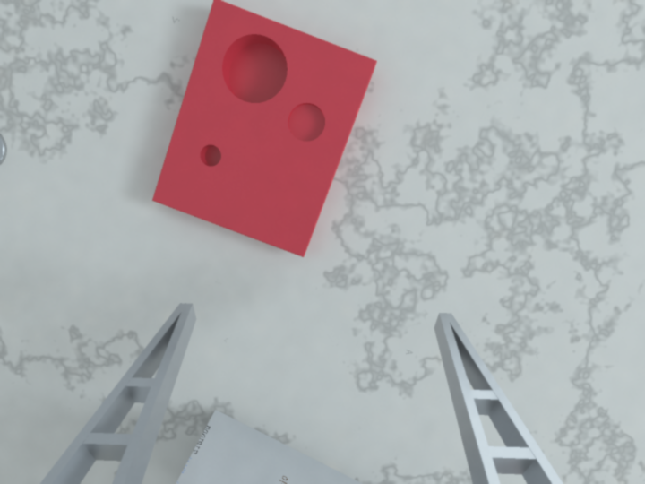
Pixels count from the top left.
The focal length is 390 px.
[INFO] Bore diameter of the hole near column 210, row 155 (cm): 0.9
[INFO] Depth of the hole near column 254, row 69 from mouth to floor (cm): 1.0
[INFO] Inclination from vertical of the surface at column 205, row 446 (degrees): 0
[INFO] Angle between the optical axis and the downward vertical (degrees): 8
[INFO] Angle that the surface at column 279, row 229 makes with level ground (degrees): 0
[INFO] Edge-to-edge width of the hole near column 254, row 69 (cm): 2.6
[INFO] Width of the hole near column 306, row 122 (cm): 1.5
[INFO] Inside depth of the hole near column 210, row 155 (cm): 0.6
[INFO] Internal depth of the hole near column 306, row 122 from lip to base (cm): 0.3
